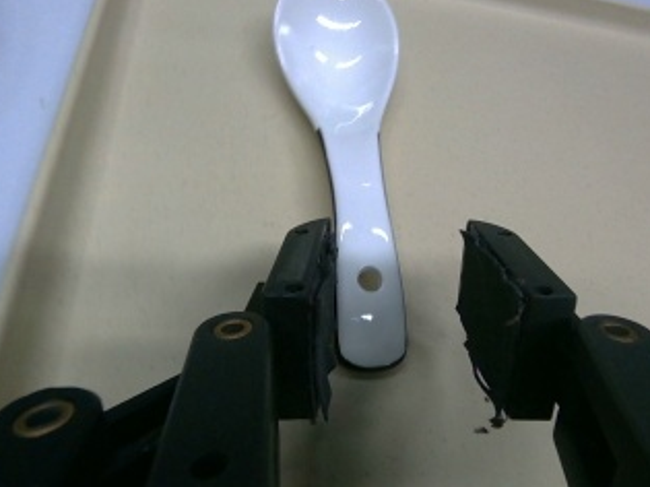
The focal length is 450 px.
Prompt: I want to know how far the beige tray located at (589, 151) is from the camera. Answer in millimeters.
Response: about 173 mm

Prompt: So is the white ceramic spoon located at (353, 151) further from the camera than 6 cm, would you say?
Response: yes

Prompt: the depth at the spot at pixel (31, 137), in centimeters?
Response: about 12.9 cm

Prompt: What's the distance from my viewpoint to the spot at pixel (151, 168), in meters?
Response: about 0.129 m

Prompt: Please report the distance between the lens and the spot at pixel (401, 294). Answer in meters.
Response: about 0.114 m

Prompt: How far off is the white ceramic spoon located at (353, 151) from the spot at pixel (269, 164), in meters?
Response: about 0.026 m

